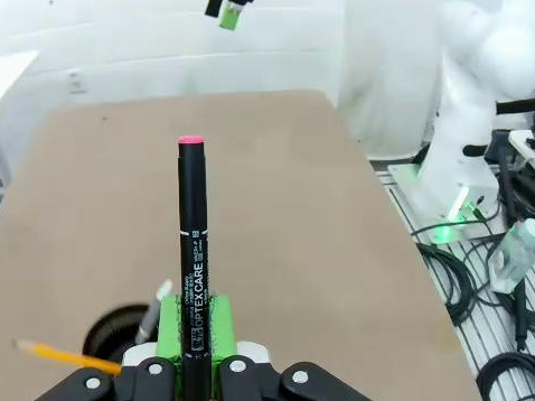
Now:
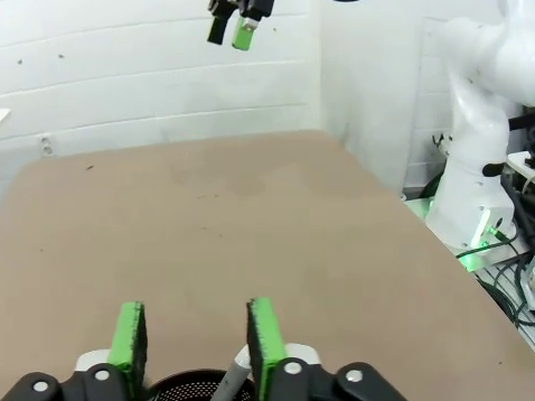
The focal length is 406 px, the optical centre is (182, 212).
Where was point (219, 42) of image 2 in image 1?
[216, 15]
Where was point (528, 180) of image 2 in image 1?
[526, 160]
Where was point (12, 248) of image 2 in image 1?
[31, 191]
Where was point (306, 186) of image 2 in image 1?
[288, 148]
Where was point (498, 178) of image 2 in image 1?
[480, 158]
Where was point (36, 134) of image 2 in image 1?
[66, 70]
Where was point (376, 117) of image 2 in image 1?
[399, 71]
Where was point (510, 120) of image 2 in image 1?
[500, 104]
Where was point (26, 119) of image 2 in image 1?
[56, 56]
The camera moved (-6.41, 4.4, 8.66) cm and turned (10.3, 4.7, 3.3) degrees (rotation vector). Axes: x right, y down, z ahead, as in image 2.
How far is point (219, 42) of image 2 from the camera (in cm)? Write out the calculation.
Same point in image 1: (216, 15)
Lens distortion: too large to triangulate
Estimated depth ≈ 53.8 cm
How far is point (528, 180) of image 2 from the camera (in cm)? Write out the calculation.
Same point in image 1: (526, 160)
Lens distortion: too large to triangulate
Estimated depth ≈ 72.2 cm
